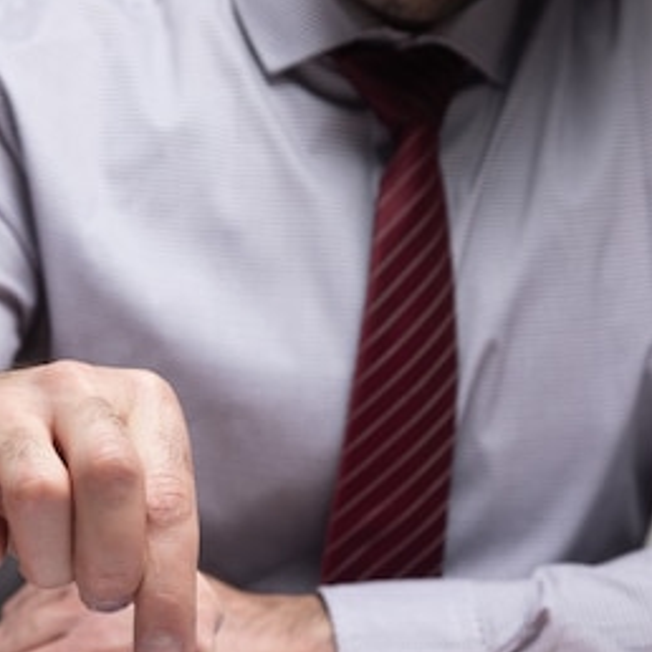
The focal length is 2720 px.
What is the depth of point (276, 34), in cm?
148.9
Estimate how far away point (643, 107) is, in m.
1.530
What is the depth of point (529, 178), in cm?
150.1
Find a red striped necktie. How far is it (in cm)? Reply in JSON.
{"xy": [403, 334], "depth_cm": 143.1}
